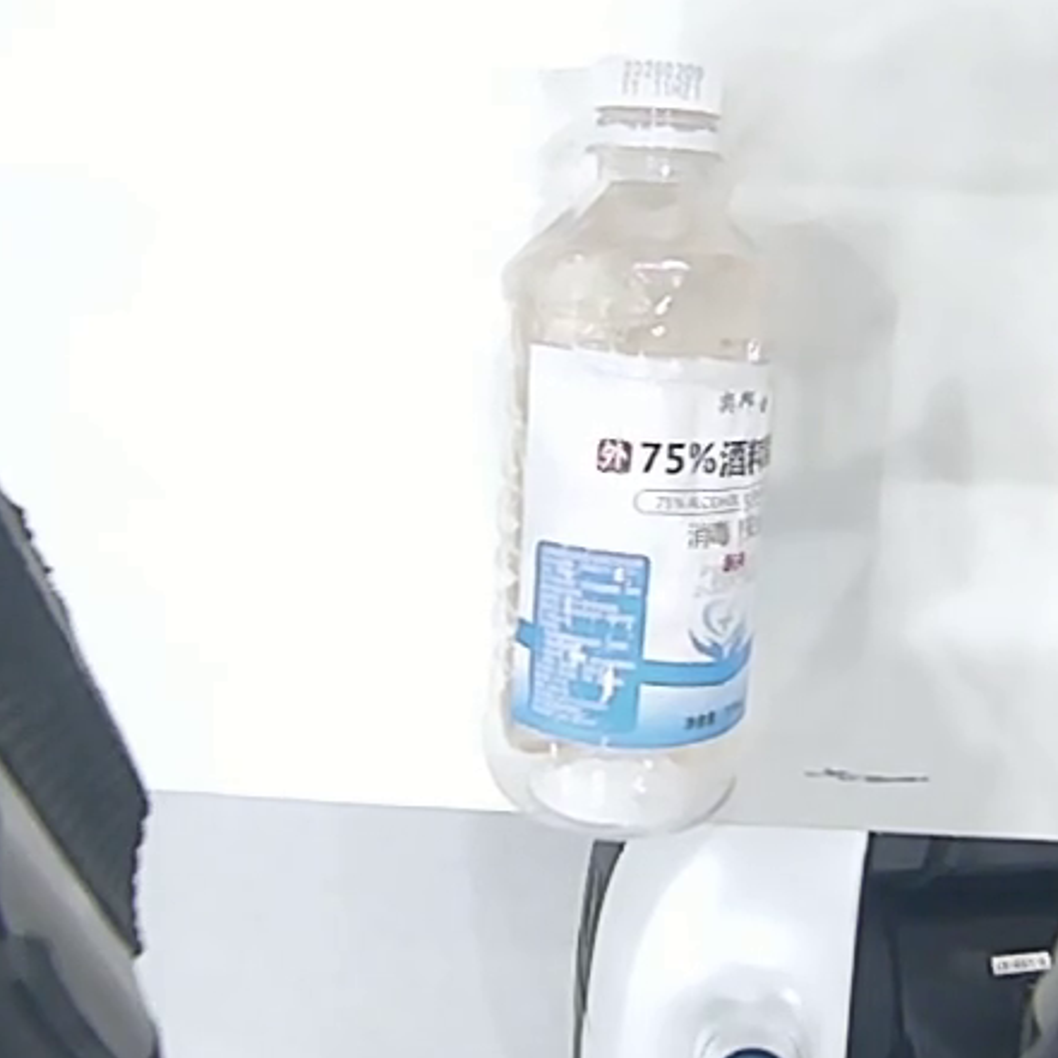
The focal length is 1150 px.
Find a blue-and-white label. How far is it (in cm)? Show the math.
Location: (641, 464)
Edges: (628, 746), (652, 360)
Apparent size = √((652 − 628)² + (746 − 360)²) = 387 px
Real size ≈ 8.7 cm
Depth = focal length × real size / apparent size = 1150 × 8.7 / 387 = 25.9 cm
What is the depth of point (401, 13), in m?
0.287
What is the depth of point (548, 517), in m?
0.255
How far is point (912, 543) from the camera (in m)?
0.318
